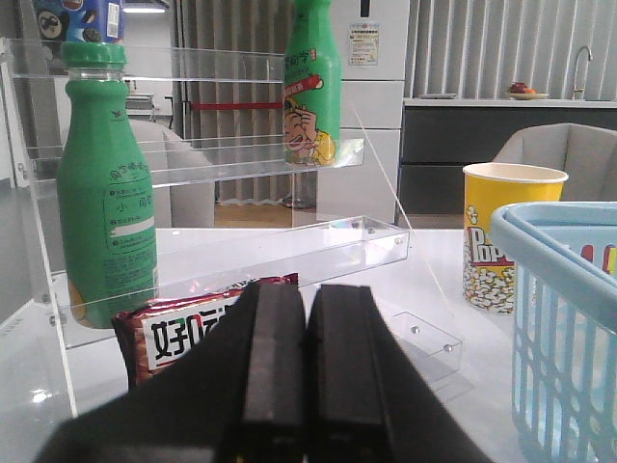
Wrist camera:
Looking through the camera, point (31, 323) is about 56 cm away.
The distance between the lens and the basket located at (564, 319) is 29 cm.
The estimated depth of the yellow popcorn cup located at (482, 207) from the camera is 58 cm.
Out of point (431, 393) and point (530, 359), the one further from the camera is point (530, 359).
